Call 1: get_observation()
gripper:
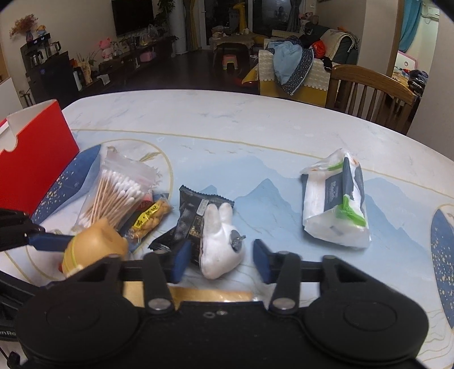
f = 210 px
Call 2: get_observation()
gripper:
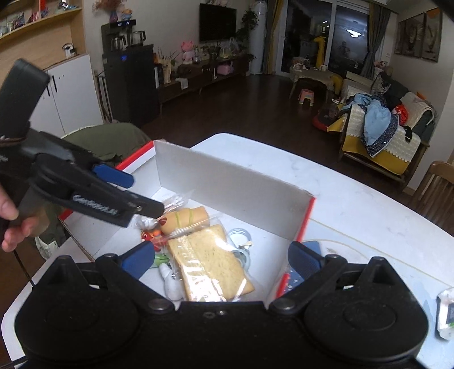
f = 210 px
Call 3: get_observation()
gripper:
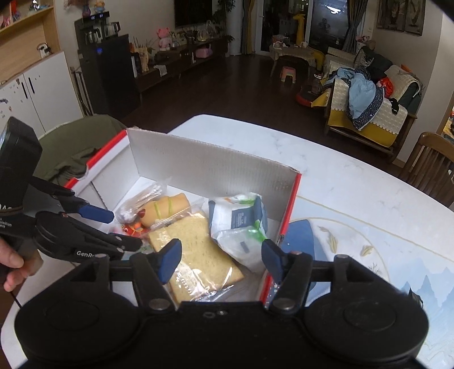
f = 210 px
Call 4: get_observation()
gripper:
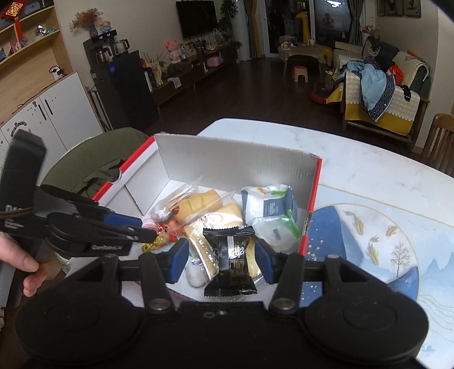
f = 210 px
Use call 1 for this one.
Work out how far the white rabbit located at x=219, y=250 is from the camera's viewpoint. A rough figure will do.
Roughly 0.15 m.
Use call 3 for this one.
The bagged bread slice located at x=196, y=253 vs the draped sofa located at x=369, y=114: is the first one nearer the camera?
Yes.
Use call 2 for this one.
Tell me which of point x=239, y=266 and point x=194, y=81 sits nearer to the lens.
Point x=239, y=266.
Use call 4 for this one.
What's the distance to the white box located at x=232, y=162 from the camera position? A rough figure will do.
Roughly 0.33 m.
